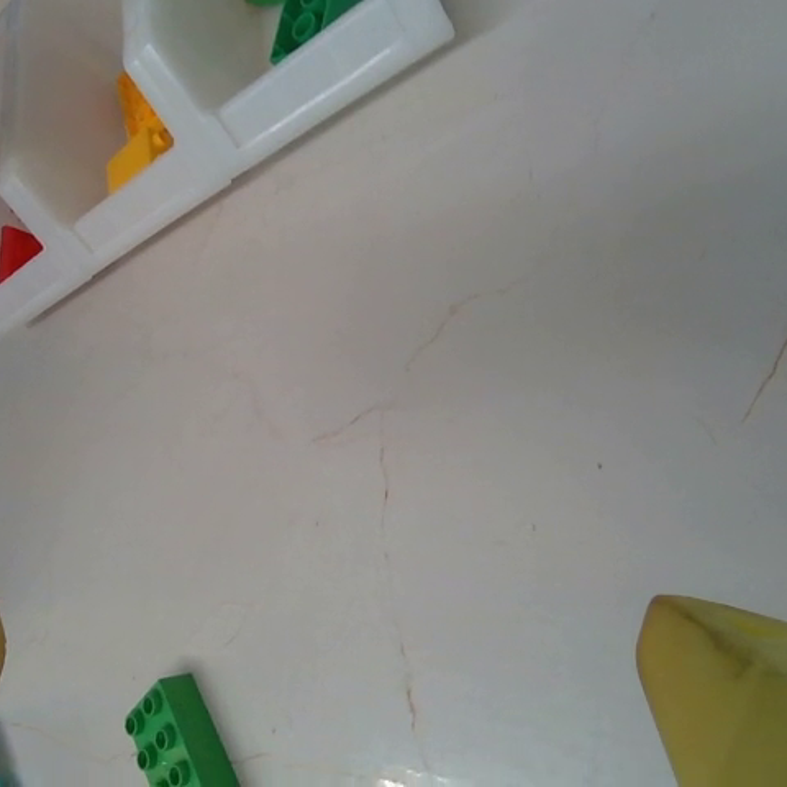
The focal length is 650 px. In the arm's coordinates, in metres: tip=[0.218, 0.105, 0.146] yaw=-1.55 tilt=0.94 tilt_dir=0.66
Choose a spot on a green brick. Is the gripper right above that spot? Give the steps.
Green brick: at (181, 753)
Where the gripper would land: (602, 587)
Offset right in the picture ≈ -0.174 m
Offset up in the picture ≈ -0.073 m
Picture right, in the arm's axes = (cos(yaw), sin(yaw)) = (cos(-1.55), sin(-1.55)) = (0.021, -1.000)
Picture up, in the arm's axes = (-sin(yaw), cos(yaw)) = (1.000, 0.021)
Move = offset right × picture right + offset up × picture up = -0.174 × (0.021, -1.000) + (-0.073) × (1.000, 0.021) = (-0.077, 0.172) m
Goal = tip + move = (0.218, 0.105) + (-0.077, 0.172) = (0.141, 0.277) m
Length of the move = √((-0.077)² + 0.172²) = 0.188 m
Lined up (within 0.02 m)? 0.188 ≥ 0.02, so no
